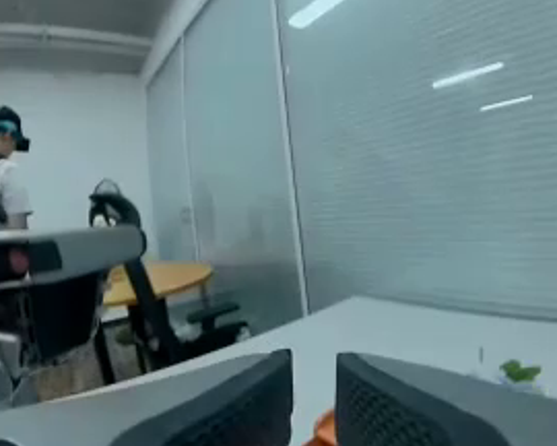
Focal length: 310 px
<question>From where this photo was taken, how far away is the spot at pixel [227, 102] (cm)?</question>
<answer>165.1</answer>
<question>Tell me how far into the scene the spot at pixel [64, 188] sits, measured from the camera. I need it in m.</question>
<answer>2.916</answer>
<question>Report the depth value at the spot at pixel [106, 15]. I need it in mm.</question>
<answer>2992</answer>
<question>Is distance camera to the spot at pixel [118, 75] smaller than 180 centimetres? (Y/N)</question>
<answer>N</answer>
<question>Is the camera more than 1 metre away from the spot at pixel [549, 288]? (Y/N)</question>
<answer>N</answer>
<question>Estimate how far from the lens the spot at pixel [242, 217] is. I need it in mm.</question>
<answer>1653</answer>
